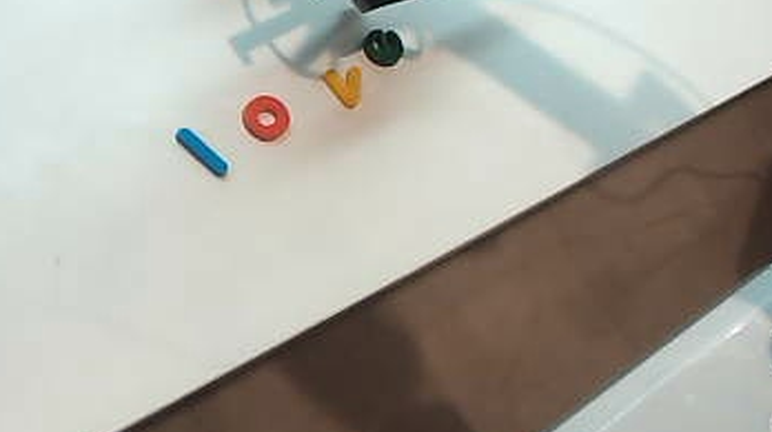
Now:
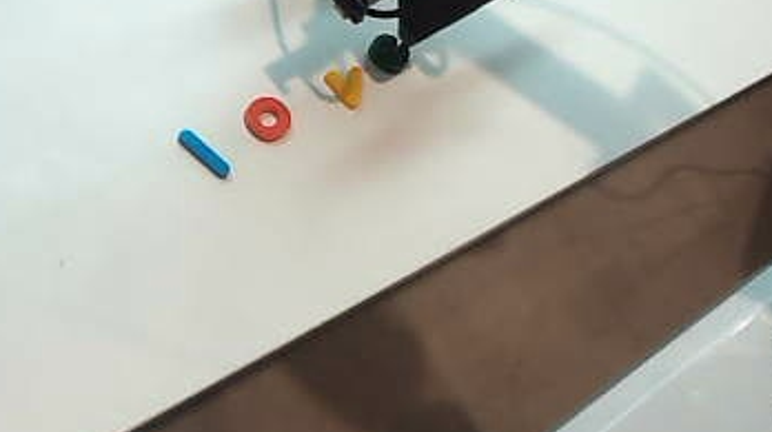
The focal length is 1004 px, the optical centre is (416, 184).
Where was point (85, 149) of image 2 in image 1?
[81, 146]
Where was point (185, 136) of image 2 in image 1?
[183, 134]
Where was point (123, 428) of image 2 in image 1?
[117, 426]
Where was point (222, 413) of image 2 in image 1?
[217, 411]
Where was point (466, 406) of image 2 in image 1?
[461, 407]
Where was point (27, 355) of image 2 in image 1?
[22, 352]
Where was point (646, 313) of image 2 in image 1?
[642, 315]
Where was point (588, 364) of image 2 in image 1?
[584, 366]
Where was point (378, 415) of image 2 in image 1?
[372, 415]
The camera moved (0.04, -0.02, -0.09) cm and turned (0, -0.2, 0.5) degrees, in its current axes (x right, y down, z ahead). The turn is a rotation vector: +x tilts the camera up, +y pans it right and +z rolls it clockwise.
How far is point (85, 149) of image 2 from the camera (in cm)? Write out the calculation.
Match in image 1: (81, 146)
Lens distortion: small
Corrected for the turn = (81, 146) rotated by (0, 0.2, -0.5) degrees = (85, 149)
Shift in x = 85 - 85 = 0 px, too small to triangulate
Depth ≈ 49.8 cm
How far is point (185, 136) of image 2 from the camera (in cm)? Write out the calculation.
Match in image 1: (183, 134)
Lens distortion: small
Corrected for the turn = (183, 134) rotated by (0, 0.2, -0.5) degrees = (186, 136)
Shift in x = 186 - 185 = 1 px, too small to triangulate
Depth ≈ 51.6 cm
